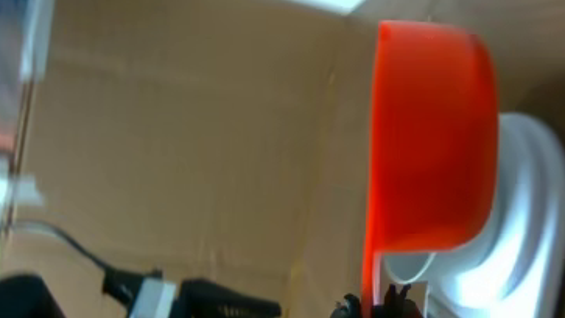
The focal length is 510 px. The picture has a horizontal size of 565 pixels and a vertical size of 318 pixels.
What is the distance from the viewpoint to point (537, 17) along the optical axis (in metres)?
0.378

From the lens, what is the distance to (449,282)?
0.367m

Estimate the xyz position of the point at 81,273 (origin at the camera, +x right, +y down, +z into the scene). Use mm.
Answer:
(-409, 238, 1121)

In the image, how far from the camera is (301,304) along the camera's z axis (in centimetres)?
103.1

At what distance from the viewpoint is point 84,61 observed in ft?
3.557

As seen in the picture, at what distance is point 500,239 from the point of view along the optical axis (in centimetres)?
31.2

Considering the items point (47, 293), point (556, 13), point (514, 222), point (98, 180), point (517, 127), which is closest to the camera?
point (514, 222)

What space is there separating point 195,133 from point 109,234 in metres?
0.274

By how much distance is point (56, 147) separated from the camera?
3.579ft

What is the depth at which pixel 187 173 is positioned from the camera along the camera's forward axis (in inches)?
44.15

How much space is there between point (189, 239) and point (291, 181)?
0.830 feet

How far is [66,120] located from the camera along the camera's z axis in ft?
3.570

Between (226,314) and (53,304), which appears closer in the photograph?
(53,304)

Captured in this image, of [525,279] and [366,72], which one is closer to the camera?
[525,279]

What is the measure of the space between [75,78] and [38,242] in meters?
0.341

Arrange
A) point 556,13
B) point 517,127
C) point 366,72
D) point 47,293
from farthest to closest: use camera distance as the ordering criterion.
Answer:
point 366,72 → point 47,293 → point 556,13 → point 517,127

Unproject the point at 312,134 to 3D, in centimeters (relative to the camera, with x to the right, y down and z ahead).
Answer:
(7.1, -5.4, 114.5)

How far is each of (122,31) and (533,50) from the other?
2.937ft

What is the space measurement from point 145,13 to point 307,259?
60.5 centimetres

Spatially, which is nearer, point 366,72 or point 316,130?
point 366,72

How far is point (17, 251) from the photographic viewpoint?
1.106m

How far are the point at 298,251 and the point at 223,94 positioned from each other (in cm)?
38.7

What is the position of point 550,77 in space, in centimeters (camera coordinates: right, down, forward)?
(19.8, -6.1, 34.8)
